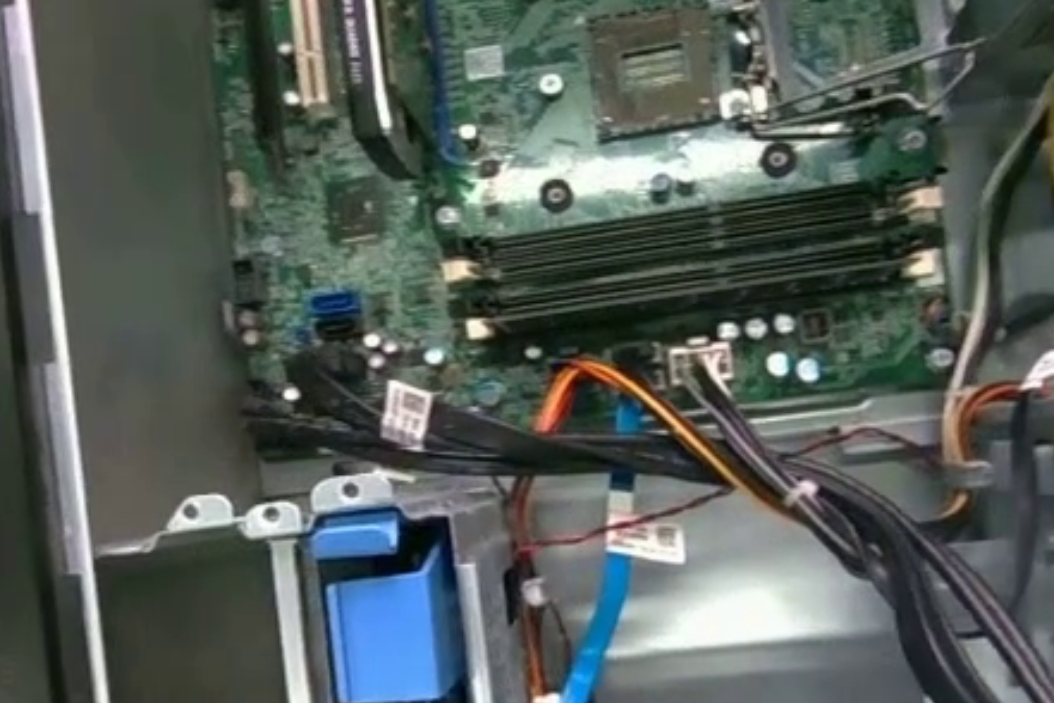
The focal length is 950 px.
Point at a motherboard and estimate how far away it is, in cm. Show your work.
Pixel: (541, 123)
Opposite edges: (225, 151), (942, 151)
Apparent size = 942 - 225 = 717 px
Real size ≈ 25.2 cm
Distance from the camera = focal length × real size / apparent size = 950 × 25.2 / 717 = 33.4 cm
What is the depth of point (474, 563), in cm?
20.8
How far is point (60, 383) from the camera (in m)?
0.199
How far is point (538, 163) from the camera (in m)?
0.334
